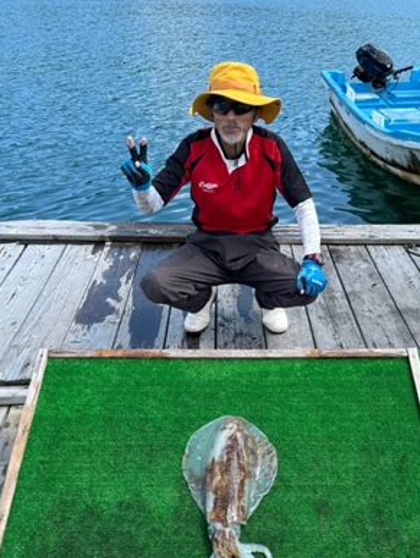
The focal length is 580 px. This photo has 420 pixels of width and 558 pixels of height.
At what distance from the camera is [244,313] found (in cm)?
386

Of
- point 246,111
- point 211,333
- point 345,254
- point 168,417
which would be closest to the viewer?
point 168,417

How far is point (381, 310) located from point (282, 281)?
87cm

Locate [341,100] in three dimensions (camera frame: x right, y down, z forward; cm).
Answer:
(276, -375, 1199)

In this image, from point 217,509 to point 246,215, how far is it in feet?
5.99

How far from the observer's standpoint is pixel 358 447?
7.93ft

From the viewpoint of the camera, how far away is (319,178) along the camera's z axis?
11.7 meters

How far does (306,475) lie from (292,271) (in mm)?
1377

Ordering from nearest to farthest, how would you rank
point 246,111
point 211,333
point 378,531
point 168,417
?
point 378,531
point 168,417
point 246,111
point 211,333

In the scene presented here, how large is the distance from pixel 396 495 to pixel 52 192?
1064 centimetres

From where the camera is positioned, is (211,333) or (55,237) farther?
(55,237)

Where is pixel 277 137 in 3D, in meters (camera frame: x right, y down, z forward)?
(0.40, -0.83, 3.40)

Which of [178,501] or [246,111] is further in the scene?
[246,111]

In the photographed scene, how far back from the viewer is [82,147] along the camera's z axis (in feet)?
46.3

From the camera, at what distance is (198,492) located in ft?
7.40

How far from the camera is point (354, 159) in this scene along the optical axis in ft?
40.3

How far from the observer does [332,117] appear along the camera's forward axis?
14.9 m

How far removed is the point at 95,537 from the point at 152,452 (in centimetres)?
41

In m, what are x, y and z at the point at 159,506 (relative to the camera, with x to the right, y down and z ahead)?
(-0.19, 0.88, 2.24)

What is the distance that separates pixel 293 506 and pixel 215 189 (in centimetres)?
186

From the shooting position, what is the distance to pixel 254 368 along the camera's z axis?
283 cm

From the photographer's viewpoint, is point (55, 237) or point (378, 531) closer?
point (378, 531)

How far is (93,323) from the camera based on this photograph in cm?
378
